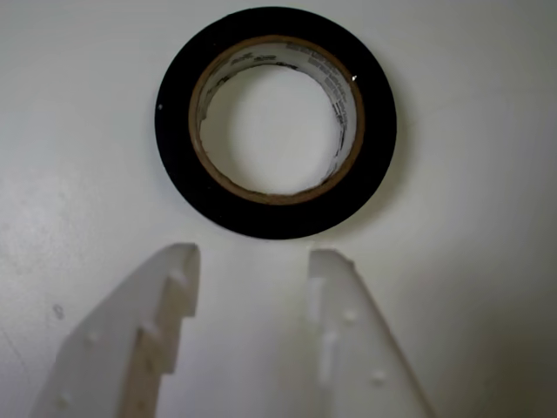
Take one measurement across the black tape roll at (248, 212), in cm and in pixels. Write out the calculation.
Physical span ≈ 19.7 cm
Opposite edges: (155, 122), (395, 122)
Span in the image = 395 - 155 = 240 px
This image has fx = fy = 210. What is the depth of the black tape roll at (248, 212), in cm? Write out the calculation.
Depth = focal length * physical span / span in the image = 210 * 19.7 / 240 = 17.2 cm
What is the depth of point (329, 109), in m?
0.197
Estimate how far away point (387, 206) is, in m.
0.189
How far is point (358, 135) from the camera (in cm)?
17.6
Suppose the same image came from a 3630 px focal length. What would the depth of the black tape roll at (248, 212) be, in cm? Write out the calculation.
Depth = focal length * physical span / span in the image = 3630 * 19.7 / 240 = 298.0 cm
